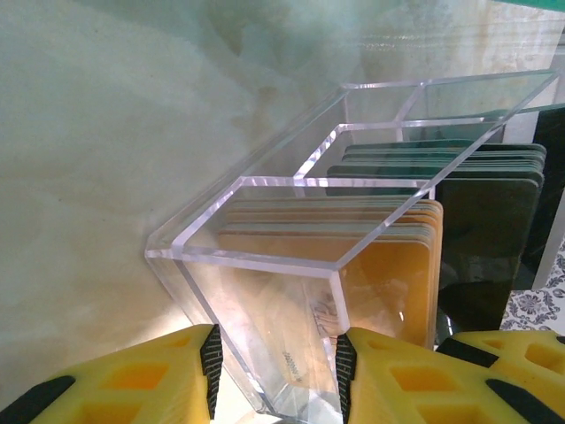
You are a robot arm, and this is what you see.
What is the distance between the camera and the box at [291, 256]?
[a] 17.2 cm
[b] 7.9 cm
b

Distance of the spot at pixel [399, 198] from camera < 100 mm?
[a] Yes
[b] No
a

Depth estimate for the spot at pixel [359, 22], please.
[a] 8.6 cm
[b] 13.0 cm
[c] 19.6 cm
b

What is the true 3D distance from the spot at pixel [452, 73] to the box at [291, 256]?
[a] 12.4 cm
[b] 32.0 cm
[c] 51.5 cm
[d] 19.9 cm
d

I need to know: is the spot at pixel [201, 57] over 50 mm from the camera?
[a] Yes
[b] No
a

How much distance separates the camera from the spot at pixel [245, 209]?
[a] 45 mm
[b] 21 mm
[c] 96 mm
c

